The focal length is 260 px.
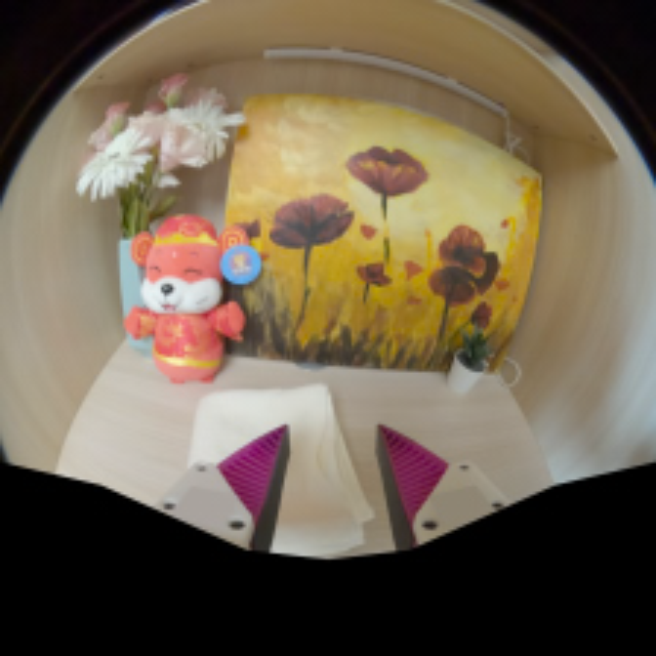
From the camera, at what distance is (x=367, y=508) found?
0.710 ft

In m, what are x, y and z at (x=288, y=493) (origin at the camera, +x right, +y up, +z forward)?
(-0.040, -0.168, 0.217)

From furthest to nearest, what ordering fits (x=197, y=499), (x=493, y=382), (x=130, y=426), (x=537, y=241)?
1. (x=493, y=382)
2. (x=537, y=241)
3. (x=130, y=426)
4. (x=197, y=499)

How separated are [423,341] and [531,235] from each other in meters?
0.272

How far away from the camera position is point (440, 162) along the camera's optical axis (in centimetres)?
26.8

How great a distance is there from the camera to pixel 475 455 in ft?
0.902

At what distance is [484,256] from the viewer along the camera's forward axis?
32.2 cm

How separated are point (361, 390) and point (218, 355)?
0.209 m

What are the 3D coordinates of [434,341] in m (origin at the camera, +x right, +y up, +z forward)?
(0.167, -0.022, 0.379)

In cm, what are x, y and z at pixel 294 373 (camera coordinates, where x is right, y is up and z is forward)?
(-5.1, -6.9, 37.8)

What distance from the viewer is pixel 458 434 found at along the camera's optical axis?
0.305m

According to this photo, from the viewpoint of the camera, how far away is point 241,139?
9.96 inches

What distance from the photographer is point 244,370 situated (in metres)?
0.367

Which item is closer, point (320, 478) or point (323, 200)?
point (320, 478)

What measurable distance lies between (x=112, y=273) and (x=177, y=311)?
8.63 inches

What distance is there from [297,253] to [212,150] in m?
0.177

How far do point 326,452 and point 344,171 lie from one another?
1.121 feet

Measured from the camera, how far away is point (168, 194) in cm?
26.1

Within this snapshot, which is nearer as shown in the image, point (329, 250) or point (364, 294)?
point (329, 250)

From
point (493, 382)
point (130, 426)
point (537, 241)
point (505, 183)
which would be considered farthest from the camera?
point (493, 382)

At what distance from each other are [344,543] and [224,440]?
173 millimetres

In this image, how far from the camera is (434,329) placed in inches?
14.58

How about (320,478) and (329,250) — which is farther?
(329,250)
